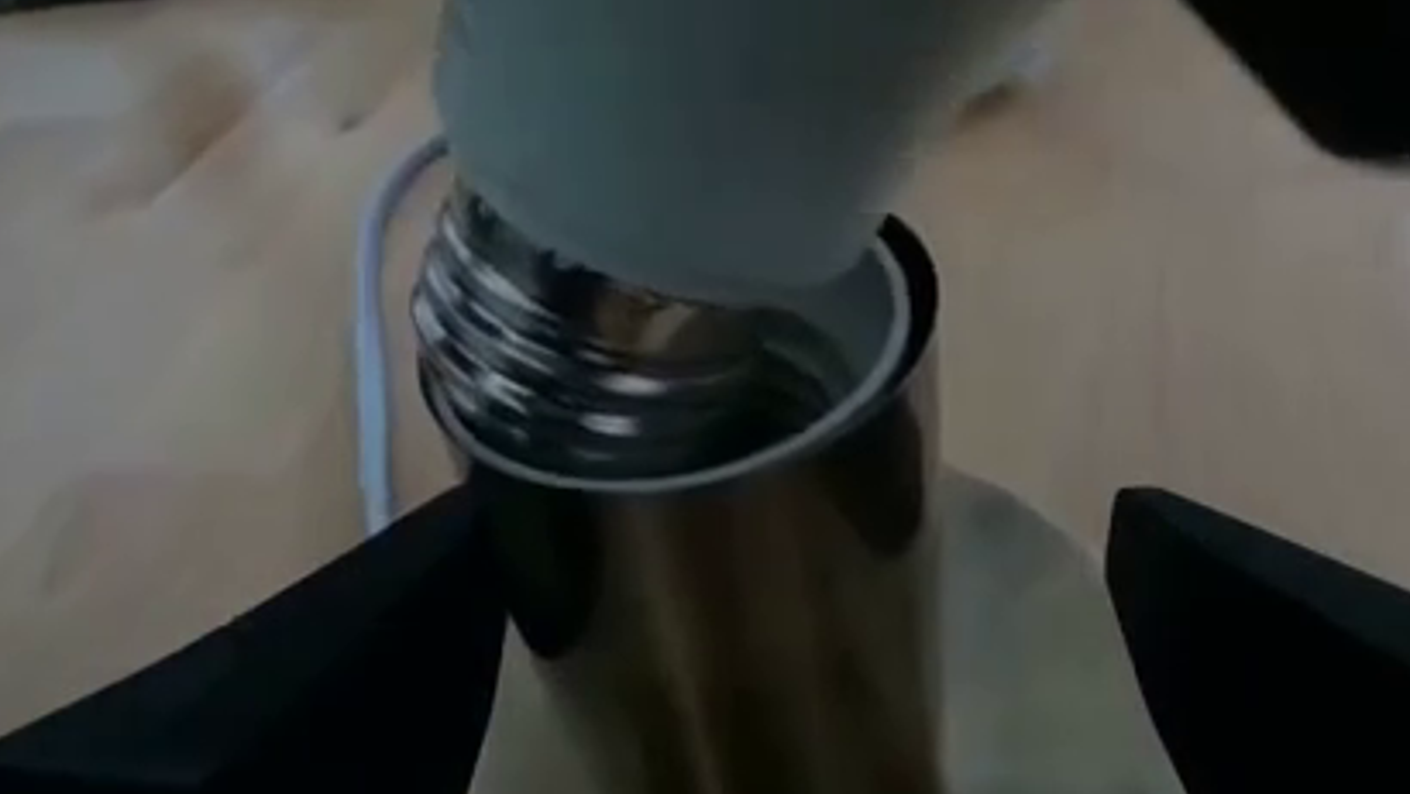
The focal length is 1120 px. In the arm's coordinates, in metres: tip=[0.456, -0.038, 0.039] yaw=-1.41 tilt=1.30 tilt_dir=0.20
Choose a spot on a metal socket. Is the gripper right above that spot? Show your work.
Metal socket: pixel (696, 575)
Where the gripper would land: (811, 533)
Gap right in the picture ≈ -0.010 m
Gap up in the picture ≈ -0.017 m
Picture right, in the arm's axes = (cos(yaw), sin(yaw)) = (cos(-1.41), sin(-1.41)) = (0.160, -0.987)
Picture up, in the arm's axes = (-sin(yaw), cos(yaw)) = (0.987, 0.160)
Move = gap right · picture right + gap up · picture up = -0.010 · (0.160, -0.987) + (-0.017) · (0.987, 0.160) = (-0.018, 0.007) m
Goal = tip + move = (0.456, -0.038) + (-0.018, 0.007) = (0.438, -0.031) m
Distance to move = √((-0.018)² + 0.007²) = 0.019 m
Lined up (within 0.02 m)? 0.019 < 0.02, so yes
